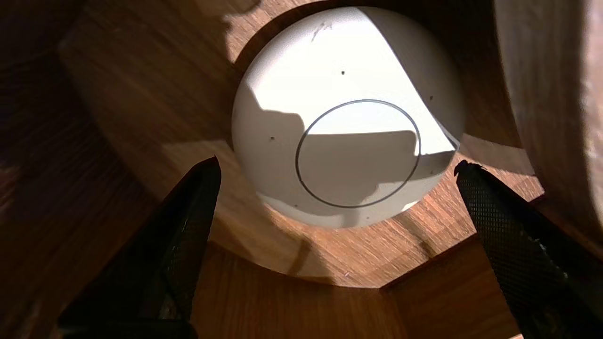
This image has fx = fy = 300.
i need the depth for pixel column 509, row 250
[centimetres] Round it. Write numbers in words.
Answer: Eight centimetres.
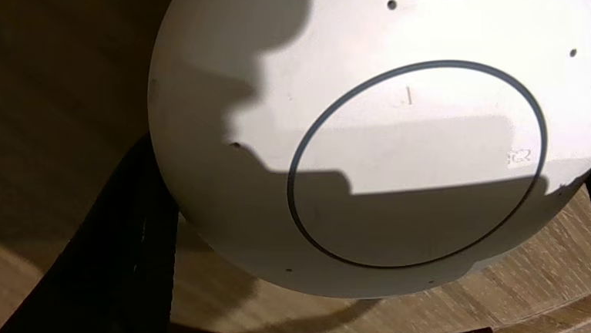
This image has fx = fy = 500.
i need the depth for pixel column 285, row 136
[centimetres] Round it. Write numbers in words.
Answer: Eight centimetres.
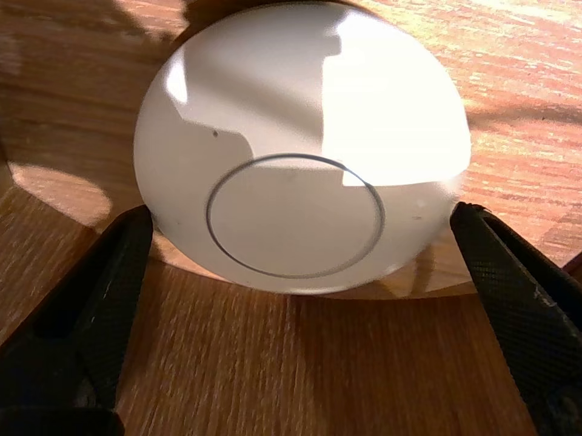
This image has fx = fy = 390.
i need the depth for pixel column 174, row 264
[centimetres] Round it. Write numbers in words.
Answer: Nineteen centimetres.
